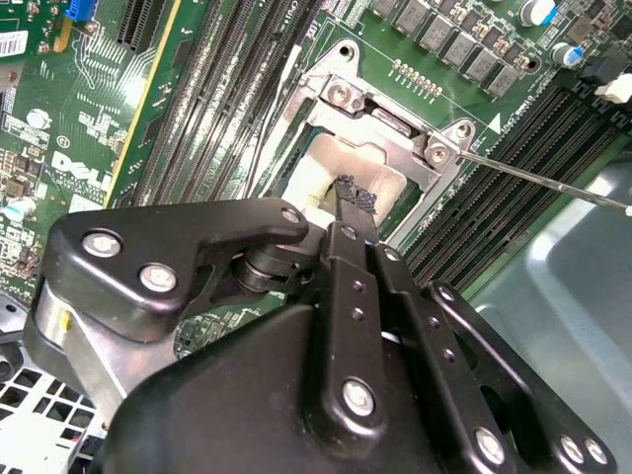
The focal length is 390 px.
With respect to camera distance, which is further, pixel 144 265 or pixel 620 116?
pixel 620 116

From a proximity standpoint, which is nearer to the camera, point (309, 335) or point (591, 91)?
point (309, 335)

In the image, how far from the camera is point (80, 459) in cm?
22.1

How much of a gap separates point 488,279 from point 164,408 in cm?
17.7

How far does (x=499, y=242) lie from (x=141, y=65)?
6.63 inches

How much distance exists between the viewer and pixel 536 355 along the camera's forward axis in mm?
157

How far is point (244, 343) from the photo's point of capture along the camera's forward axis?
0.233 ft

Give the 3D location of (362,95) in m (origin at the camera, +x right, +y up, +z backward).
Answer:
(0.018, 0.053, -0.148)

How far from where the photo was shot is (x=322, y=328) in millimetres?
77

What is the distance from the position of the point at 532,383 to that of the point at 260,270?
7.4 centimetres

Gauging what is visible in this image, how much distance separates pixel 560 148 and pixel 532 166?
0.039ft

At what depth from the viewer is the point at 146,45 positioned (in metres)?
0.138

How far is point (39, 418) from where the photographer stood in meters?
0.226

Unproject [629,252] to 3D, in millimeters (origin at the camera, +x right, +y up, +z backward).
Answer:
(118, -6, -145)

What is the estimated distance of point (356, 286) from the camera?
0.094 metres

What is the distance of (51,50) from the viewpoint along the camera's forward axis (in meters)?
0.131

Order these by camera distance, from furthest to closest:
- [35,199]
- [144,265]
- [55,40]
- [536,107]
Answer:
[35,199] > [536,107] > [55,40] > [144,265]

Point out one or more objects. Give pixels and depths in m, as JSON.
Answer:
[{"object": "cpu", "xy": [336, 157], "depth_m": 0.154}]
